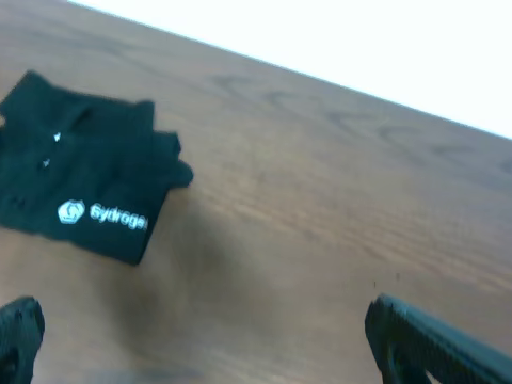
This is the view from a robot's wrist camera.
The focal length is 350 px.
> How much more forward travel do the fingers need to be level with the fabric at pixel (67,176)? [metres]
Close to 0.26 m.
> Tell me which way, left or right, the TCP should go for the fabric at pixel (67,176).
My answer: left.
> L/R offset to the logo at pixel (112,214) from the tips? [metres]
About 0.09 m left, I think.
